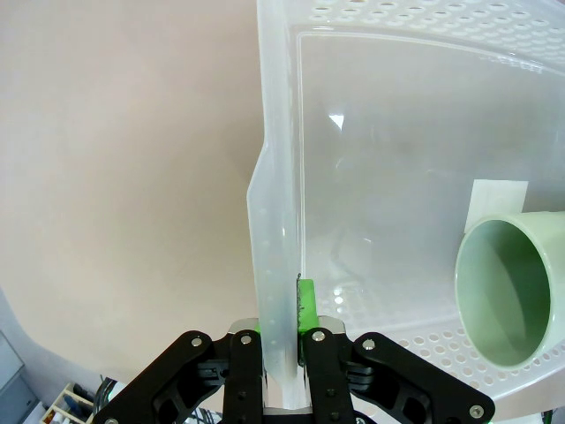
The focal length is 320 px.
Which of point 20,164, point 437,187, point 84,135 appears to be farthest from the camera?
point 20,164

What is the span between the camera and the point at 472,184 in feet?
0.63

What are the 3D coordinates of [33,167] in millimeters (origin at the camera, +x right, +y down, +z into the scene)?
(-270, -53, 270)

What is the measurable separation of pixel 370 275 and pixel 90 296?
31.7cm

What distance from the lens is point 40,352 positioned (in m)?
2.36

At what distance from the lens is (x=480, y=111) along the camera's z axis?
17.0 cm

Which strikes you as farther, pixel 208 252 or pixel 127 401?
pixel 208 252

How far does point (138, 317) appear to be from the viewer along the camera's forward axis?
12.67 inches

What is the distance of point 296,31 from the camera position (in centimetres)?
16.3

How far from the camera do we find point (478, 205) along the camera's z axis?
0.649ft

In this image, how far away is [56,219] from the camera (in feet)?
0.96

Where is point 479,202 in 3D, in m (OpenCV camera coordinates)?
(0.139, -0.010, 0.197)

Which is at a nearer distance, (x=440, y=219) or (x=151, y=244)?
(x=440, y=219)

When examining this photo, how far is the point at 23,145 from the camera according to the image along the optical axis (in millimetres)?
262

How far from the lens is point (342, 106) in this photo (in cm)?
18.1

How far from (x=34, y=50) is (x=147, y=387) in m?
0.32

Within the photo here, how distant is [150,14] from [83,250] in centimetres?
24.6

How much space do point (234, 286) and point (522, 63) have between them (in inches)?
11.26

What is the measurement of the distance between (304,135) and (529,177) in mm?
167

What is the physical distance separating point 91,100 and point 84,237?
14.4 cm

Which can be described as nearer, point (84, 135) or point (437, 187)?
point (437, 187)

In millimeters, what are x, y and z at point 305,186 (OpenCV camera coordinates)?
(15, -19, 207)

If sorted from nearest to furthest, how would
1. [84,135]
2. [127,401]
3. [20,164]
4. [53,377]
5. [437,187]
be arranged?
[127,401] → [437,187] → [84,135] → [20,164] → [53,377]
